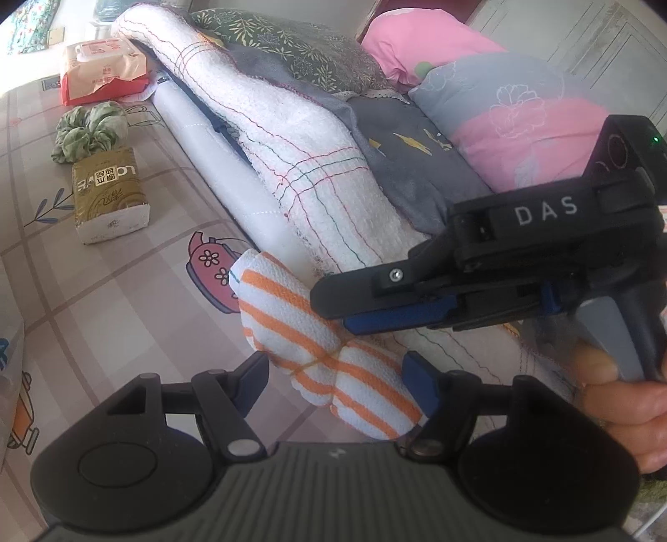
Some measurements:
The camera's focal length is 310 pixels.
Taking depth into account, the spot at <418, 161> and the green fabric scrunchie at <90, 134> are 15.9 inches apart.
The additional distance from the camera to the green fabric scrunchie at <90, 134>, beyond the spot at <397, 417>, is 1.4 inches.
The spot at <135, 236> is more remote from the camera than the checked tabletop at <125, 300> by 1.0 inches.
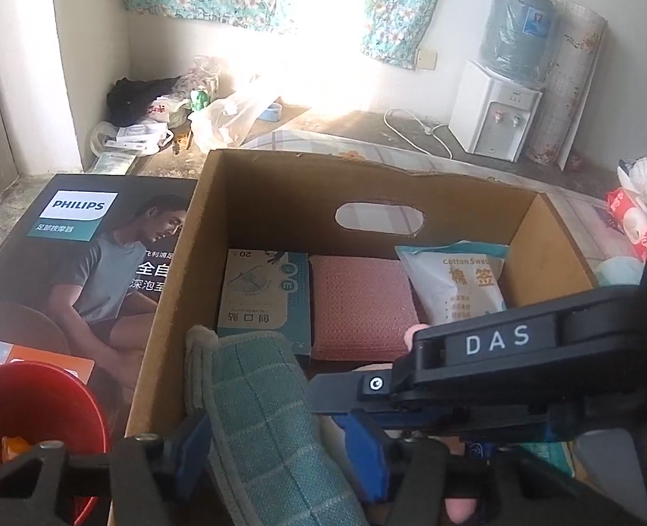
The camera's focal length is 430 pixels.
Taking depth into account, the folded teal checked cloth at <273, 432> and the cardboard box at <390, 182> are 9.1 inches apart.
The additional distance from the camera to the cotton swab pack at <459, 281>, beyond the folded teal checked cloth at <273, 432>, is 5.2 inches.
